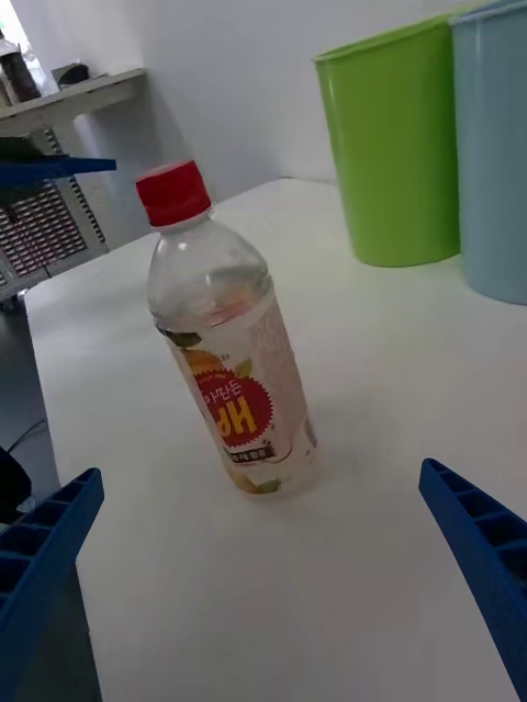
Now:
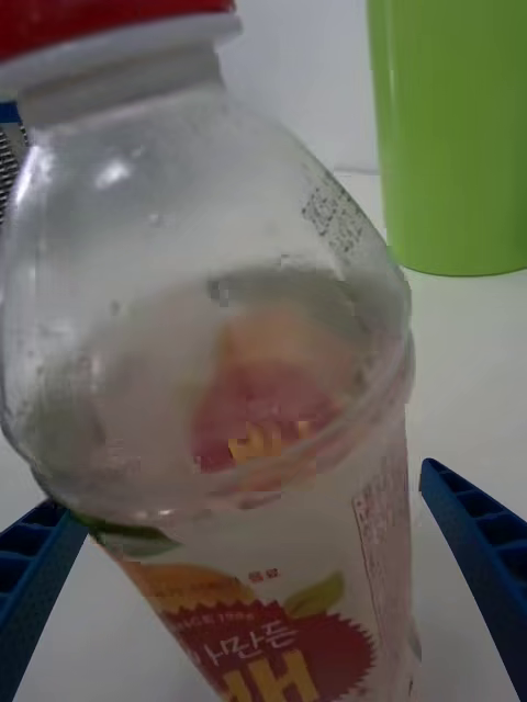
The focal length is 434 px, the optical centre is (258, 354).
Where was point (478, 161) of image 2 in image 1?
[395, 189]
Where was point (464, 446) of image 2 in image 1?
[369, 367]
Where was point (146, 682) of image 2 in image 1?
[188, 479]
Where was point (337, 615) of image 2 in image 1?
[252, 378]
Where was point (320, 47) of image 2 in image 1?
[307, 86]
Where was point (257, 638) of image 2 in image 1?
[228, 389]
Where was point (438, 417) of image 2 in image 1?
[358, 353]
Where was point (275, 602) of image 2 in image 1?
[231, 370]
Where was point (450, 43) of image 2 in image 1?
[367, 118]
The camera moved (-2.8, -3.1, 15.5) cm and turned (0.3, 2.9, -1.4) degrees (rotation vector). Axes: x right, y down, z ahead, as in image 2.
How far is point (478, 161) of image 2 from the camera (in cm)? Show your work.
In image 1: (395, 189)
Lens distortion: small
Corrected for the turn = (395, 189) rotated by (-0.3, -2.9, 1.4) degrees = (375, 197)
Disparity in x = 375 − 478 = -103 px
Pixels from centre = 375 − 258 = 117 px
Depth = (focal length × move right − pixels from centre × move ahead) / disparity = (434 × (-2.8) − 117 × 15.5) / (-103) = (-1215.2 − 1813.5) / (-103) = -3028.7 / (-103) = 29.4 cm
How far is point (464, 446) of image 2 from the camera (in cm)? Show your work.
In image 1: (369, 367)
Lens distortion: small
Corrected for the turn = (369, 367) rotated by (-0.3, -2.9, 1.4) degrees = (346, 372)
Disparity in x = 346 − 464 = -118 px
Pixels from centre = 346 − 258 = 88 px
Depth = (focal length × move right − pixels from centre × move ahead) / disparity = (434 × (-2.8) − 88 × 15.5) / (-118) = (-1215.2 − 1364) / (-118) = -2579.2 / (-118) = 21.9 cm
